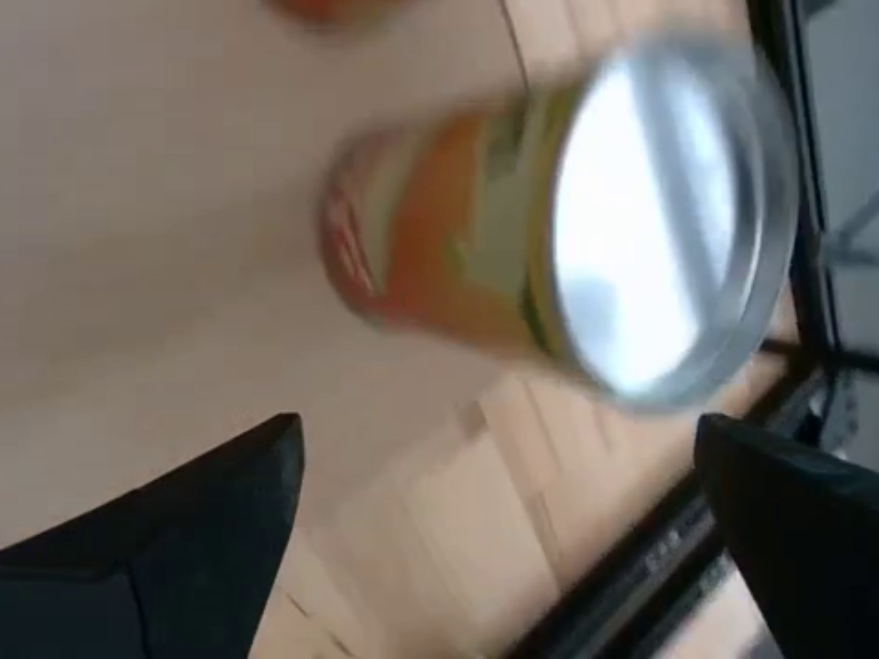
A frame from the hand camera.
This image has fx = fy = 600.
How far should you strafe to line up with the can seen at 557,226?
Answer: 0.5 centimeters right.
